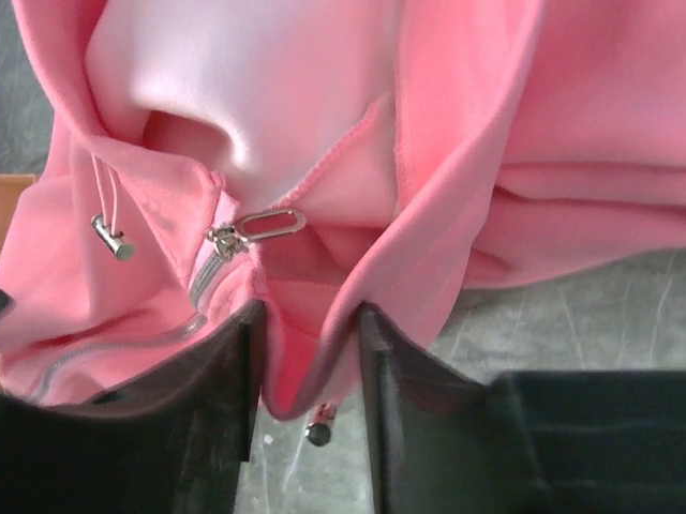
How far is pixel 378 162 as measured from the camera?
0.16m

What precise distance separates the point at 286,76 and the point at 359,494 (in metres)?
0.22

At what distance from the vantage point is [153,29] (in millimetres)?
152

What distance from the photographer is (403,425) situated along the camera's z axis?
0.213 feet

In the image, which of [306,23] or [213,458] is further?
[306,23]

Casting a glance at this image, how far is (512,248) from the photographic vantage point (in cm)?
18.6

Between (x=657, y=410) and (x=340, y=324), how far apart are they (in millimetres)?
102

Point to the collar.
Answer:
(427,193)

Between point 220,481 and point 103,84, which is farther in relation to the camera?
point 103,84

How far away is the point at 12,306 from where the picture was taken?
0.773 feet

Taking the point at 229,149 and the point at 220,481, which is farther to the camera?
the point at 229,149

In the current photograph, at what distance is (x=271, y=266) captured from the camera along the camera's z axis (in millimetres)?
158

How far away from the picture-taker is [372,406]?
108 mm

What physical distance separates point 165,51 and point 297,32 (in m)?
0.04

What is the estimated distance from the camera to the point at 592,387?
0.04 meters

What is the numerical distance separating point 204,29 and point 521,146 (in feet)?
0.37

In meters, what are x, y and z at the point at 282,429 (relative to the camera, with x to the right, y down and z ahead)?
(-0.039, 0.111, 0.297)

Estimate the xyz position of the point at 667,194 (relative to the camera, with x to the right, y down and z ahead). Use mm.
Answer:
(104, -20, 151)
